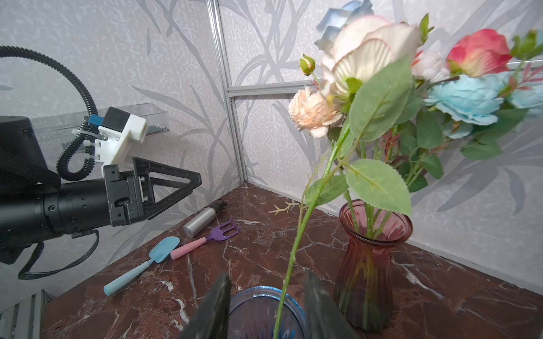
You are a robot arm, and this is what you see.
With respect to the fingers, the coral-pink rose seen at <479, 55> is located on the right.
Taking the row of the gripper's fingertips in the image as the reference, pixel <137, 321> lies below it.
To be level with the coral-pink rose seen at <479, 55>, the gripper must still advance 0.246 meters.
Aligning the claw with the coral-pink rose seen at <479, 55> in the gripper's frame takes 0.298 meters to the right and 0.103 meters up.
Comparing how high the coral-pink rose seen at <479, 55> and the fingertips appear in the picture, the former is higher.
